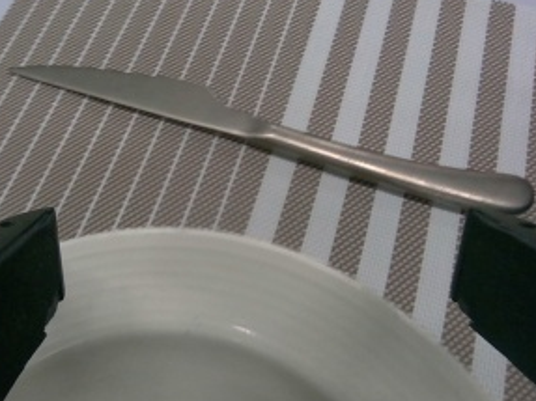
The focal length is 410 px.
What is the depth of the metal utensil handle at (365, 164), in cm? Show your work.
Real span ~ 11.3 cm
Edges: (249, 140), (530, 200)
Span in pixels = sqrt((530 - 249)**2 + (200 - 140)**2) = 287 px
Depth = focal length * real span / span in pixels = 410 * 11.3 / 287 = 16.1 cm
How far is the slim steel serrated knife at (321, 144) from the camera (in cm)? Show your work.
Real span ~ 21.7 cm
Edges: (46, 65), (529, 204)
Span in pixels = sqrt((529 - 46)**2 + (204 - 65)**2) = 503 px
Depth = focal length * real span / span in pixels = 410 * 21.7 / 503 = 17.7 cm
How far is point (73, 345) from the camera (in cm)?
12.2
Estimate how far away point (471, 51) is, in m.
0.188
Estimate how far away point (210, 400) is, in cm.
12.9
